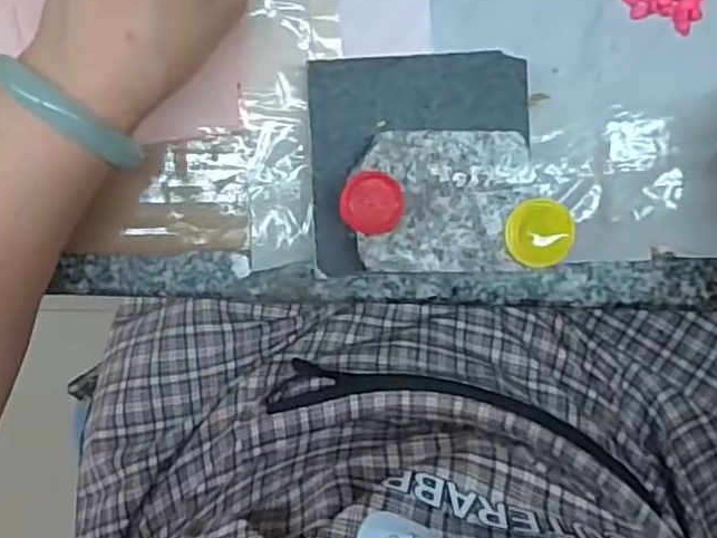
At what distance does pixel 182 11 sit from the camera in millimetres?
257

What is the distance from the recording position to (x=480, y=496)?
285 mm

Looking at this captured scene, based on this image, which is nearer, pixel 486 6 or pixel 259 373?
pixel 486 6

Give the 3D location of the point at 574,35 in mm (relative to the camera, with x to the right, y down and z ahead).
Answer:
(101, -110, 343)

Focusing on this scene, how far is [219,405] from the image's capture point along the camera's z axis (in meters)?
0.42

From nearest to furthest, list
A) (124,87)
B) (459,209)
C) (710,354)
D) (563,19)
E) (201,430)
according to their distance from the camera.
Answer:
(124,87), (459,209), (563,19), (201,430), (710,354)

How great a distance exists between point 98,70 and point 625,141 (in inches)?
9.47

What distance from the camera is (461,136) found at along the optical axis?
30.7 centimetres

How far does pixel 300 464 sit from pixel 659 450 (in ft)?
0.76

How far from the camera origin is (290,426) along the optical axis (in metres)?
0.40

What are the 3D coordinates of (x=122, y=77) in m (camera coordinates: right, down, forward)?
(-0.088, -0.071, 0.255)

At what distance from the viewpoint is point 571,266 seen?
0.36 meters

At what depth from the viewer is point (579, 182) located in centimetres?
34.9

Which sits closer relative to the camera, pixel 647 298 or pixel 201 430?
pixel 647 298

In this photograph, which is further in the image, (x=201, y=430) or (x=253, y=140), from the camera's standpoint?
(x=201, y=430)

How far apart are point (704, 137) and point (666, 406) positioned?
0.598ft

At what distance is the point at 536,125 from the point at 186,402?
252 mm

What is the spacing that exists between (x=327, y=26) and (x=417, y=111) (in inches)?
2.35

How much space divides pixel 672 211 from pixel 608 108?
0.06 m

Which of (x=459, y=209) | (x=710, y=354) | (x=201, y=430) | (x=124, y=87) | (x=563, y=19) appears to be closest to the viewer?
(x=124, y=87)

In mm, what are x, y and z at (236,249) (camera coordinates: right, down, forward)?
(-59, -10, 342)

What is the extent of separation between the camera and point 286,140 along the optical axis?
0.34 meters

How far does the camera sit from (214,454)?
40.2cm
